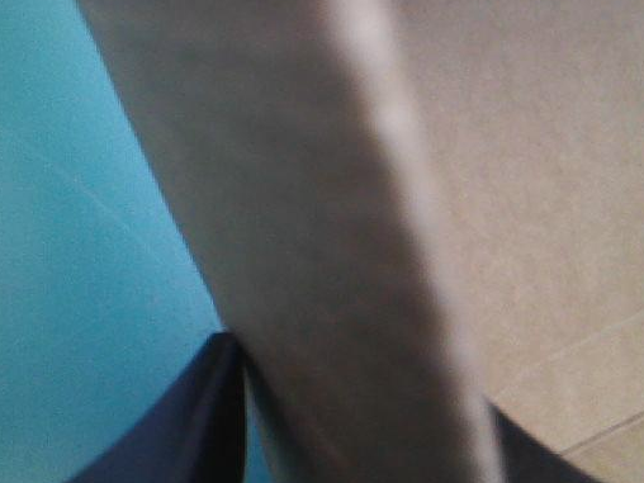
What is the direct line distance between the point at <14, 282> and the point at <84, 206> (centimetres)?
About 5.6 cm.

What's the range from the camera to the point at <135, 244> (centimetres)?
About 35.9 cm.

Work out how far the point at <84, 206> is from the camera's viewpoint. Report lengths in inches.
About 14.3 in.

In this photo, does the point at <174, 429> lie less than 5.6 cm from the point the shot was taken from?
No.

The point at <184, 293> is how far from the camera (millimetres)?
About 354 mm.

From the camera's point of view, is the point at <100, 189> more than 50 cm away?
No.

